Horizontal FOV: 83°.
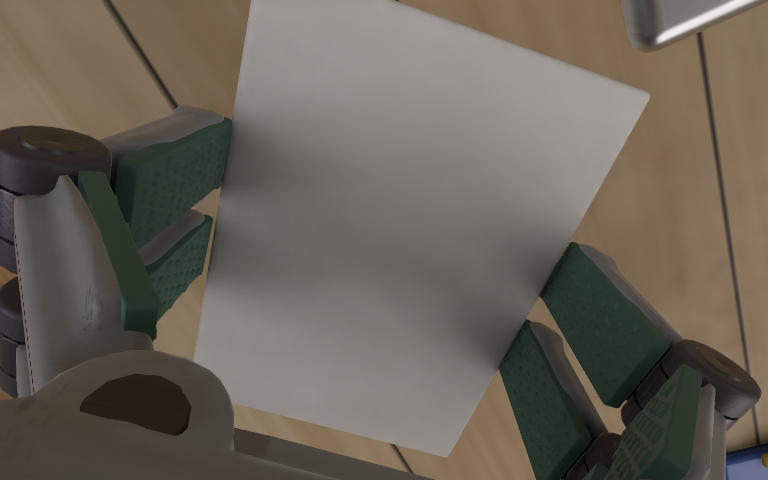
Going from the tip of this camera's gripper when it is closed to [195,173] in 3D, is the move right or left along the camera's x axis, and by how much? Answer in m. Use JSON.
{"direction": "left", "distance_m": 0.043}

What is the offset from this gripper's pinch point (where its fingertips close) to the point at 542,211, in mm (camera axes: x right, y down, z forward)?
(45, -15, -7)

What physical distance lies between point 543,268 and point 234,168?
0.093 meters

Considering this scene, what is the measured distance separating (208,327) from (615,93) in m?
0.137

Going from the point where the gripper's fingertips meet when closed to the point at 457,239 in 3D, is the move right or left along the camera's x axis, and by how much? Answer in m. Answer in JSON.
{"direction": "right", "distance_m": 0.022}

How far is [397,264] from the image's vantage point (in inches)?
5.14

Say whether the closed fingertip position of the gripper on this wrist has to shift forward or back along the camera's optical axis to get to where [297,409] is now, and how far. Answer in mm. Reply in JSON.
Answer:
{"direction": "forward", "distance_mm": 29}

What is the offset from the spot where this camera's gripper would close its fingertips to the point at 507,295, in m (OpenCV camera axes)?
(0.039, 0.010, 0.005)

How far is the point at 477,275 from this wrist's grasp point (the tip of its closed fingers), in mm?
29

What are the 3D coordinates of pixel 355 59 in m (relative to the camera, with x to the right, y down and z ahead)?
(-0.007, -0.044, 0.107)

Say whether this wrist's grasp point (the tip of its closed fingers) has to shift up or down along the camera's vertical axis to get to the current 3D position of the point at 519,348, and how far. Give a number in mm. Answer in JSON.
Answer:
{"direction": "down", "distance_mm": 27}

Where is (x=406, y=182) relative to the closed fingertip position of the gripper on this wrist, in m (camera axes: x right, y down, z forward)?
(0.007, -0.023, -0.009)

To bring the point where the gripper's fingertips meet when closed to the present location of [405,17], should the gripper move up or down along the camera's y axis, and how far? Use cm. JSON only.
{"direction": "up", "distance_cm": 5.9}

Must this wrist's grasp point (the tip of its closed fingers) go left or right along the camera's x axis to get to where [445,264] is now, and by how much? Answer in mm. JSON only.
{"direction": "right", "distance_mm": 19}

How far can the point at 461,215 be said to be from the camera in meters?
0.123

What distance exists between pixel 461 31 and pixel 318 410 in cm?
13.1

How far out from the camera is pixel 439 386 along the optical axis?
0.150 m

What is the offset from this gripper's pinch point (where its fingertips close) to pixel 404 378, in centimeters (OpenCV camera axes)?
(0.8, 4.0, 2.1)

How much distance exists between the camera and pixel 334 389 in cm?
15.3

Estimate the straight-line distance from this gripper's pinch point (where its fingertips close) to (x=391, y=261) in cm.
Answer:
0.4
